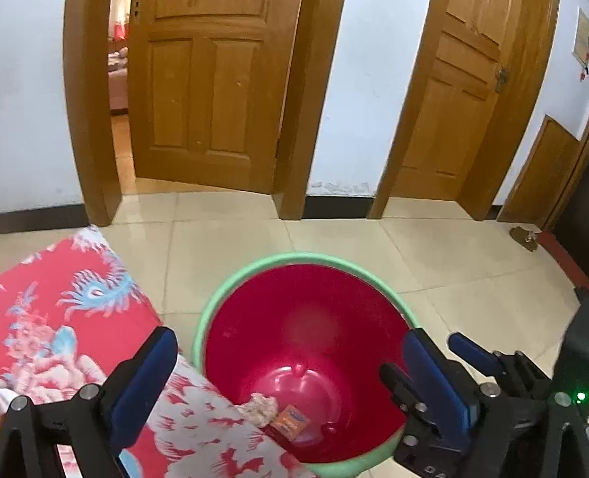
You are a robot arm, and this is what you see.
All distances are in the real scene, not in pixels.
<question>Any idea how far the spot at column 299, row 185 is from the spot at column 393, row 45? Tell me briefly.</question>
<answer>About 71.6 cm apart.</answer>
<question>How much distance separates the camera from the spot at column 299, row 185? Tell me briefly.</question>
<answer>About 122.3 cm from the camera.</answer>
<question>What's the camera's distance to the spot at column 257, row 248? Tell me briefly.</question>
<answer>Around 116.2 cm.</answer>
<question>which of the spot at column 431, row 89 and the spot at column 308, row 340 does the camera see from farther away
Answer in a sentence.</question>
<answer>The farther one is the spot at column 431, row 89.</answer>
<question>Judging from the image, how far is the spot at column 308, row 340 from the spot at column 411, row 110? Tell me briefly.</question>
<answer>109.3 cm</answer>
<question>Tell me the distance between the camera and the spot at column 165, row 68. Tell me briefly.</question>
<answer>107.4 cm from the camera.</answer>
